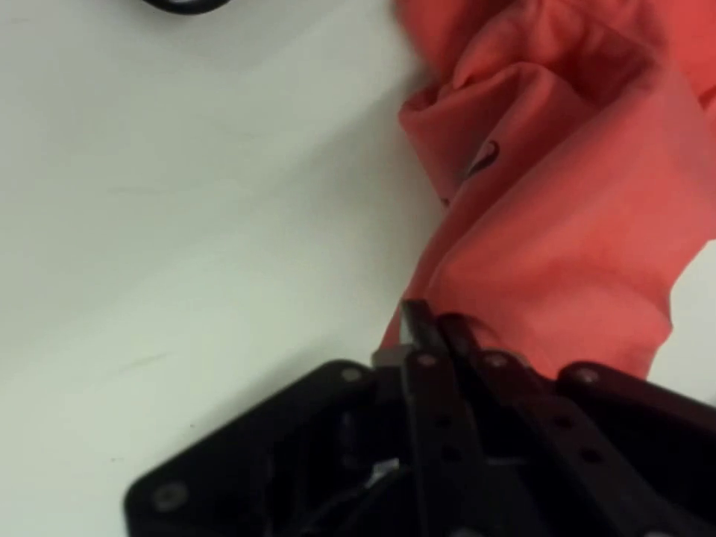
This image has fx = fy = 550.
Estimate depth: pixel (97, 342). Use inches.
About 12.9 inches.

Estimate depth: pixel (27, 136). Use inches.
About 11.3 inches.

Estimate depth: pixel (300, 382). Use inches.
About 4.6 inches.

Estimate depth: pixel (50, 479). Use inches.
About 14.0 inches.

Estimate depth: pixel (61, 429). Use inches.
About 13.5 inches.

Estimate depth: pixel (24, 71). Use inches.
About 11.0 inches.

